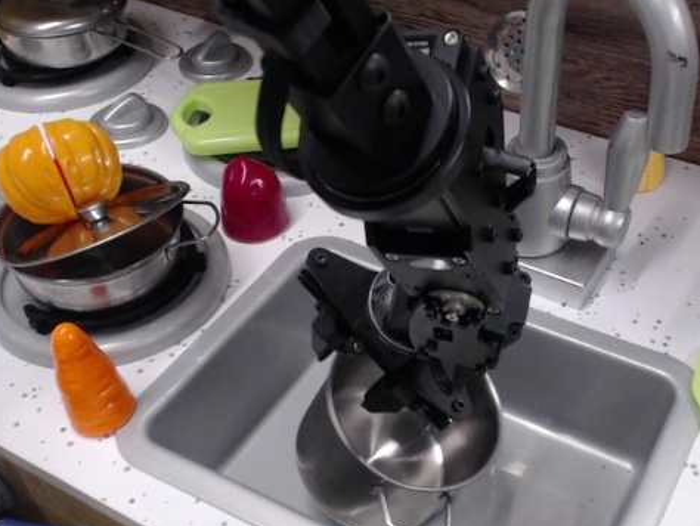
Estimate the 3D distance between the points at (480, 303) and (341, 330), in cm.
13.6
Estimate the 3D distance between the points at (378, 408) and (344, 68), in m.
0.27
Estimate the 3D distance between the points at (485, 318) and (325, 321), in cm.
13.3
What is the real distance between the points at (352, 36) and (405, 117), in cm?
2.8
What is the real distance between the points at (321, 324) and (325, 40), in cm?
23.7
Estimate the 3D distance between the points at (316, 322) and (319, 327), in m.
0.003
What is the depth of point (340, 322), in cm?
41.9
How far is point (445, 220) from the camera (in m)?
0.26
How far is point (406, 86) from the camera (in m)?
0.21
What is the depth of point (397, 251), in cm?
27.6
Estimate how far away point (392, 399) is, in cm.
41.8
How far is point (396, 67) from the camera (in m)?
0.21
